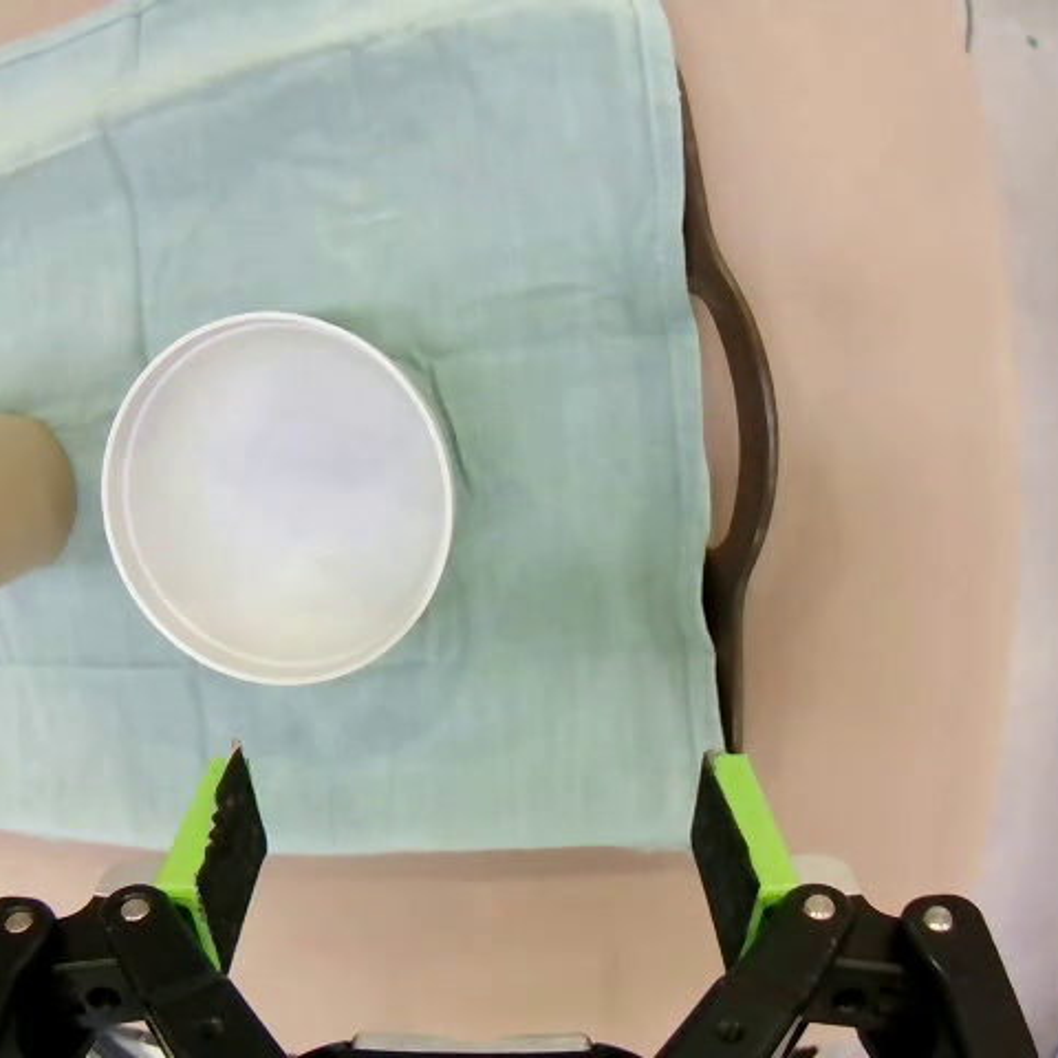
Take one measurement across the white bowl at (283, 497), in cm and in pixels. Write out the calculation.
Physical size ~ 11.4 cm
Opposite edges: (278, 314), (278, 684)
Apparent size = 684 - 314 = 370 px
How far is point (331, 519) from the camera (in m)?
0.280
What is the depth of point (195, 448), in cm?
26.1
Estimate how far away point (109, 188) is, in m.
0.262
